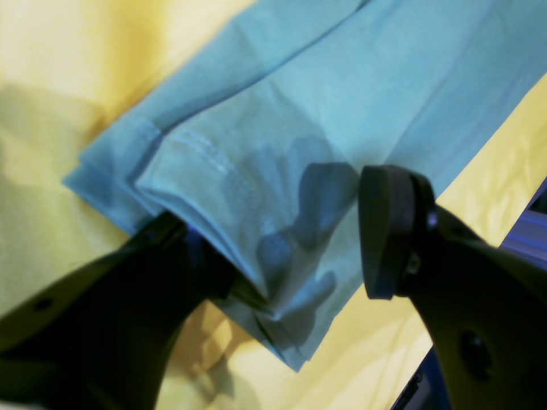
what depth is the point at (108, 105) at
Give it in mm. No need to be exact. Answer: 104 mm
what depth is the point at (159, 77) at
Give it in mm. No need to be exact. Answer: 109 mm
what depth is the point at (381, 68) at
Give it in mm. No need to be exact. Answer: 148 mm
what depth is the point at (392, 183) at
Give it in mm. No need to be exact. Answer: 85 mm
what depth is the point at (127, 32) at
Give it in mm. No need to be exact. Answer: 102 mm
